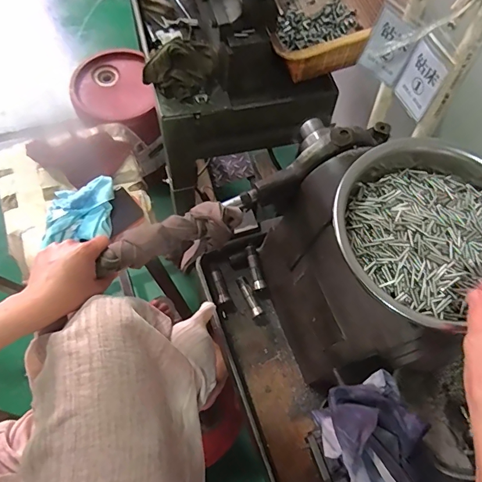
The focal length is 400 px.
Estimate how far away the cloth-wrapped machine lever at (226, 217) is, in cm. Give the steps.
Edge pixels: (98, 278), (388, 130)
Physical size ≈ 37.7 cm
Size in the image = √((388 - 98)² + (278 - 130)²) = 326 px
Depth = focal length · physical size / size in the image = 400 · 37.7 / 326 = 46.3 cm
